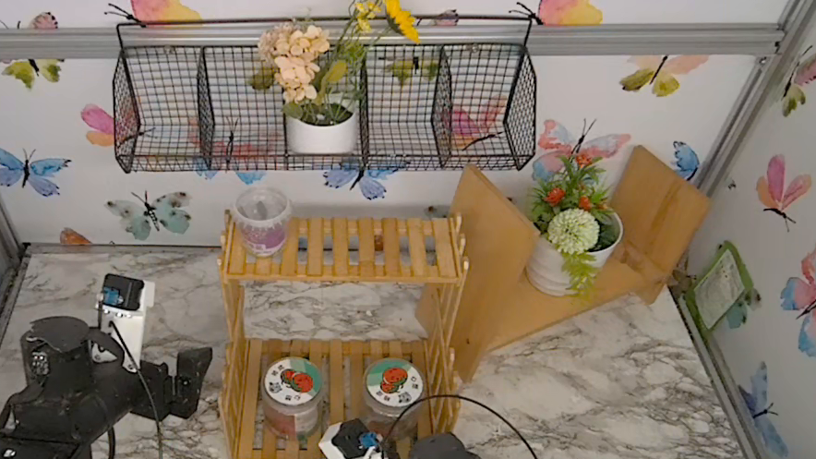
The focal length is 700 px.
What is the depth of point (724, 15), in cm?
95.0
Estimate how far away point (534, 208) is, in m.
1.011
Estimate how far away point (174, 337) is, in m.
1.112
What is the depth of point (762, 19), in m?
0.958
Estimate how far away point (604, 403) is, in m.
1.036
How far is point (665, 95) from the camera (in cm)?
104.2
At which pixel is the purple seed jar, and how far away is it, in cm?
(262, 211), 80.7 cm
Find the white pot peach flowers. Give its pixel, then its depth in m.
(316, 74), 0.842 m
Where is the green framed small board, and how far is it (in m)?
(726, 283), 1.125 m
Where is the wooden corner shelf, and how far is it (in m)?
(487, 298), 0.955 m
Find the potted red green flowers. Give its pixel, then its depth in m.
(571, 210), 0.959 m
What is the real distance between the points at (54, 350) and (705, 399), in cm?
93.2
